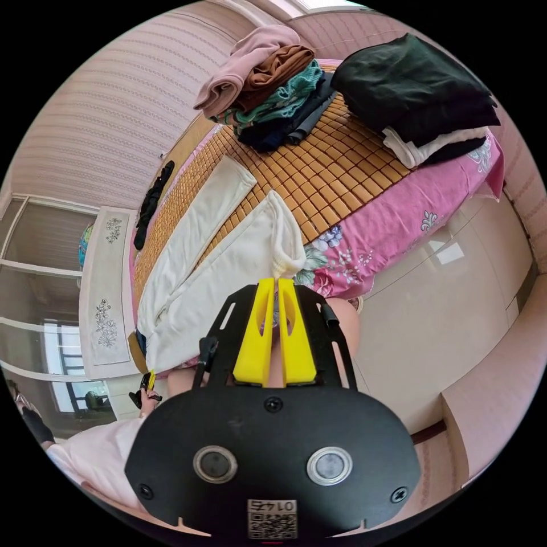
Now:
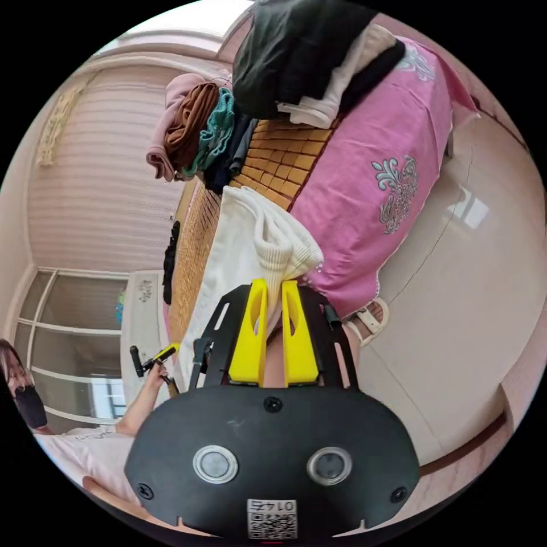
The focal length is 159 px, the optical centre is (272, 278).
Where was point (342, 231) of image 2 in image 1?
[390, 244]
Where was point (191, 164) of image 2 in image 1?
[249, 112]
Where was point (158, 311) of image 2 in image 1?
[123, 255]
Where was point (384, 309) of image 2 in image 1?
[360, 303]
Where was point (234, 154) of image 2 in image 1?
[299, 124]
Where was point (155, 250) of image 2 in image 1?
[133, 188]
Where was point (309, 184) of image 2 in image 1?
[380, 200]
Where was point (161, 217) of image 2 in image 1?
[150, 153]
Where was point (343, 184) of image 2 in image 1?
[405, 215]
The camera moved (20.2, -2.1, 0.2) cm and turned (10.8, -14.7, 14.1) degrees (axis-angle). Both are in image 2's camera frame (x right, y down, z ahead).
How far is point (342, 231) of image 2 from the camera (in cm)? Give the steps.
Same point in image 1: (390, 244)
Lens distortion: too large to triangulate
Estimated depth ≈ 23.7 cm
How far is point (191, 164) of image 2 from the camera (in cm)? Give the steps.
Same point in image 1: (249, 112)
Lens distortion: too large to triangulate
Estimated depth ≈ 44.4 cm
